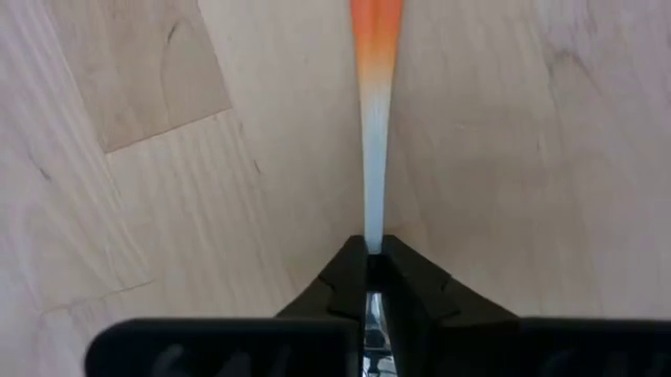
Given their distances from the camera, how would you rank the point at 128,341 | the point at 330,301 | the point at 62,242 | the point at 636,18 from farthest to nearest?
the point at 62,242
the point at 636,18
the point at 330,301
the point at 128,341

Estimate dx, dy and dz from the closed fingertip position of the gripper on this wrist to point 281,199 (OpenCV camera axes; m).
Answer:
(-0.029, -0.016, 0.004)

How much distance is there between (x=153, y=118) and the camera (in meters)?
0.11

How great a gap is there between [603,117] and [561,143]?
0.046ft

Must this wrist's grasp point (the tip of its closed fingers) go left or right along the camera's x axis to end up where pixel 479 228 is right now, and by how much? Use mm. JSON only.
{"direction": "right", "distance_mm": 35}

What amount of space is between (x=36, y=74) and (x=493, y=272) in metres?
0.17

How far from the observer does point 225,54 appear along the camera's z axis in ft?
0.35

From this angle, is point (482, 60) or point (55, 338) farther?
point (55, 338)

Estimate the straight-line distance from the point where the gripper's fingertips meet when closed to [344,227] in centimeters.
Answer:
1.1

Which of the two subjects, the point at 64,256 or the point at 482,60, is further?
the point at 64,256

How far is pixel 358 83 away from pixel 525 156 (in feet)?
0.19

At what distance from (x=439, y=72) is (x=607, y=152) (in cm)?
5.7

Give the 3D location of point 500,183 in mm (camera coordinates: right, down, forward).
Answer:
(52, -2, 106)

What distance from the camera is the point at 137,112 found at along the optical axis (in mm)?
113

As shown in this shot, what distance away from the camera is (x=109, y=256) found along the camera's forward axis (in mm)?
121

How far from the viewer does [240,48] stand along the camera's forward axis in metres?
0.11

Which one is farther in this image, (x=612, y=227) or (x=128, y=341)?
(x=612, y=227)

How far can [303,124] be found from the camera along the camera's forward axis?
0.356 feet

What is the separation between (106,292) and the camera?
0.12 meters

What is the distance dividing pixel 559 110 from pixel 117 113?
0.14 meters

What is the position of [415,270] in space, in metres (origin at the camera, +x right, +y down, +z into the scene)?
(0.018, 0.018, 0.076)

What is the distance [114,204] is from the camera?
0.387 feet

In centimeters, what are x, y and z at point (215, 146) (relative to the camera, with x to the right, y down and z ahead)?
(-4.0, -1.5, 11.2)

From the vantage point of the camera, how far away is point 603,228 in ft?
0.35

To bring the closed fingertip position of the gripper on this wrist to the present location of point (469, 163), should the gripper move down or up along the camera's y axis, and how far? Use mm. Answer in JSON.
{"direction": "up", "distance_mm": 27}

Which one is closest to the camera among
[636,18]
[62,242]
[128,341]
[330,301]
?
[128,341]

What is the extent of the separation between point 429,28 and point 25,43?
133 millimetres
